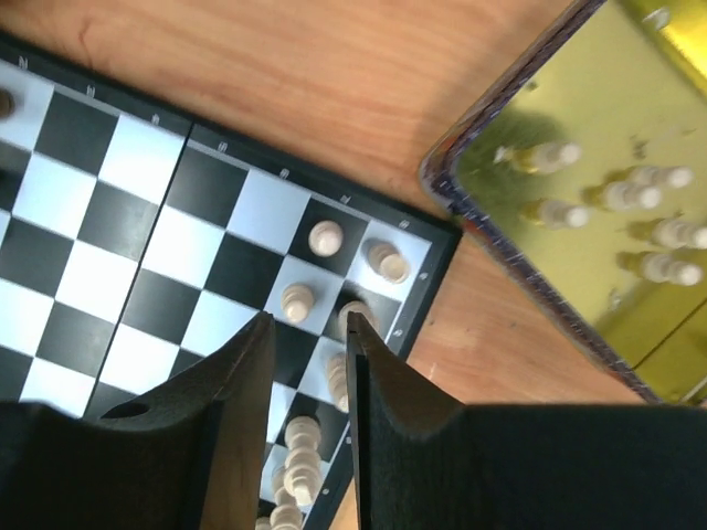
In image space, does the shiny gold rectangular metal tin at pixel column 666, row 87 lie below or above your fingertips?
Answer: In the picture, the shiny gold rectangular metal tin at pixel column 666, row 87 is above the fingertips.
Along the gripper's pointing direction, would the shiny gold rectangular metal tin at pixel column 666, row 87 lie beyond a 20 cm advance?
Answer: nope
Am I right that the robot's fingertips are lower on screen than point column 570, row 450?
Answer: Nope.
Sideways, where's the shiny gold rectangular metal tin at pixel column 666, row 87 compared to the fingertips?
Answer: Compared with the fingertips, the shiny gold rectangular metal tin at pixel column 666, row 87 sits off to the side by 18.1 cm to the right.
